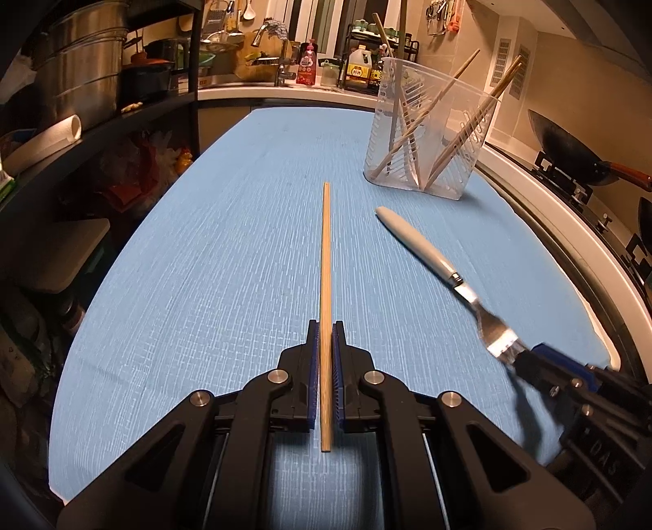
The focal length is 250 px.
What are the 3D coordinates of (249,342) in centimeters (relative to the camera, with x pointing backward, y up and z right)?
(-12.1, -4.0, -4.0)

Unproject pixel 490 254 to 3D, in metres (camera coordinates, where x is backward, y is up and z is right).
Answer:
(-0.216, 0.011, 0.167)

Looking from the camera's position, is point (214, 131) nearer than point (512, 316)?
No

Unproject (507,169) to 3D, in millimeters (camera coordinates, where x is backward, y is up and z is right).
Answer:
(-392, 198, 375)

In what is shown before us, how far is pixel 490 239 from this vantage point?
238mm

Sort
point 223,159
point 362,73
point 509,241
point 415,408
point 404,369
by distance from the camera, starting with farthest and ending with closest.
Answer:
1. point 362,73
2. point 223,159
3. point 509,241
4. point 404,369
5. point 415,408

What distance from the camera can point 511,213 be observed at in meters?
0.318

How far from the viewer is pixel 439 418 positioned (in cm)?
6.0

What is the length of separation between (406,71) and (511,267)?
0.232 meters

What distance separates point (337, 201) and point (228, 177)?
0.125 m

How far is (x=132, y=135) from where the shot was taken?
0.472 m

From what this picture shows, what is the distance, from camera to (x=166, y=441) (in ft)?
0.153

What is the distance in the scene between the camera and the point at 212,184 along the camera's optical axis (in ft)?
0.778

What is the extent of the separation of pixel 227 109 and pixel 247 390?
98.6 centimetres

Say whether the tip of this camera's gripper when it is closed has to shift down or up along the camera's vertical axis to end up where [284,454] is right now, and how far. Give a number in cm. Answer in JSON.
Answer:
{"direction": "down", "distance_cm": 4.5}

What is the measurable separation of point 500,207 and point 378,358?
1.142ft

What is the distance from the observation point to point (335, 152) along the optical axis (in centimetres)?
35.4

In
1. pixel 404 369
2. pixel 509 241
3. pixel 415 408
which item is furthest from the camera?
pixel 509 241

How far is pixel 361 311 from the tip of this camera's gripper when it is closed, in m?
0.028

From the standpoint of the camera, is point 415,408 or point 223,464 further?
point 415,408

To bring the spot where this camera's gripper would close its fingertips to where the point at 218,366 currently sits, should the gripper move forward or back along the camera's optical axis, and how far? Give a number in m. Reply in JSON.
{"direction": "back", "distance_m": 0.023}

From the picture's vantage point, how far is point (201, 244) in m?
0.169

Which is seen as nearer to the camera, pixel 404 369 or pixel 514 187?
pixel 404 369

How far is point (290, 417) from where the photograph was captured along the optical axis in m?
0.065

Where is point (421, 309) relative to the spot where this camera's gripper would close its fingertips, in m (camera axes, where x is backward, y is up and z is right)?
(-0.023, 0.006, 0.062)

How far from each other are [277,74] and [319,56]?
344 mm

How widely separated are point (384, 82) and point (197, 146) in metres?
0.869
